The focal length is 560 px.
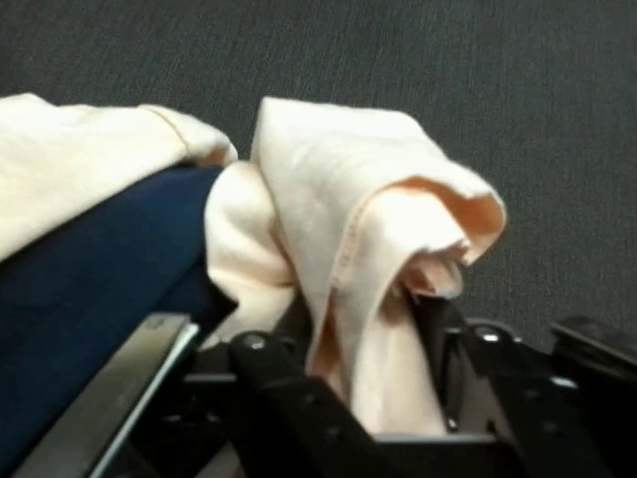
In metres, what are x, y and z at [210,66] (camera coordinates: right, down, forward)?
(-0.210, -0.333, 1.085)

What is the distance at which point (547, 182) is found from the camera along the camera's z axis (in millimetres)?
1162

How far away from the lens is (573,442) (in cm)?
8.8

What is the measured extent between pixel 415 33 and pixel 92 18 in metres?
0.663

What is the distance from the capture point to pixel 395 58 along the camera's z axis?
1.189 meters

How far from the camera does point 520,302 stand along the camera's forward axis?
41.03 inches

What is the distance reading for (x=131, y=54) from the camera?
41.78 inches

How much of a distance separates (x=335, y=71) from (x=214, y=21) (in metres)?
0.263

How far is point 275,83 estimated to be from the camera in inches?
43.25

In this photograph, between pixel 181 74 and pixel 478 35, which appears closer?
pixel 181 74

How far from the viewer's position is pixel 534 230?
1.105 metres

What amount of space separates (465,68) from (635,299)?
562 mm

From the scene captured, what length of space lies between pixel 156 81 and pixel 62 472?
105.9 centimetres

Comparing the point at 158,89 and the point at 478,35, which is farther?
the point at 478,35

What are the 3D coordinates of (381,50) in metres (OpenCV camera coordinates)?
(0.126, -0.388, 1.189)

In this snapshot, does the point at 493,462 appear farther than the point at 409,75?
No

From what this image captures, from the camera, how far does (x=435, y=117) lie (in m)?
1.154

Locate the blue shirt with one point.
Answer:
(85, 252)
